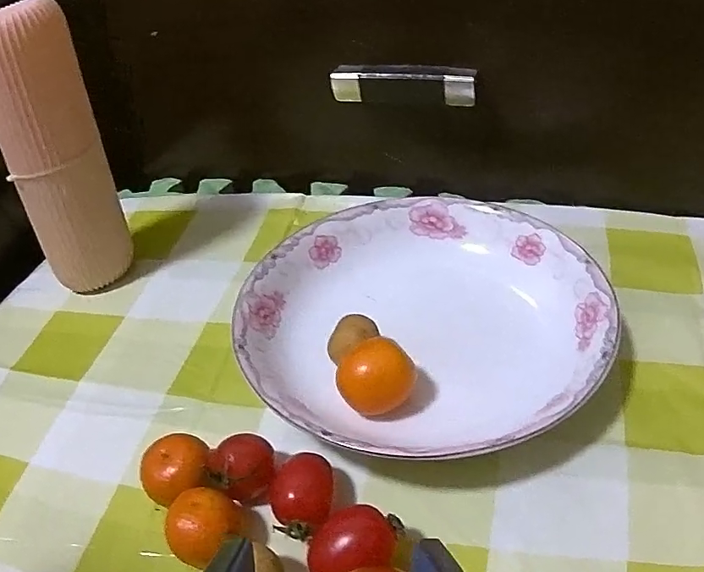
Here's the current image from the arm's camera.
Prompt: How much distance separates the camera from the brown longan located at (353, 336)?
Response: 11.3 in

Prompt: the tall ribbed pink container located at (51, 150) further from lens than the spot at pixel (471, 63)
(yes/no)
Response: no

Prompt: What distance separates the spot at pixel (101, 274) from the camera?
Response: 14.9 in

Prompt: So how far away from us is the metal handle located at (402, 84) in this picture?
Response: 14.8 in

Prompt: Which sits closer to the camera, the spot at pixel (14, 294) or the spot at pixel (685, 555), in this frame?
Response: the spot at pixel (685, 555)

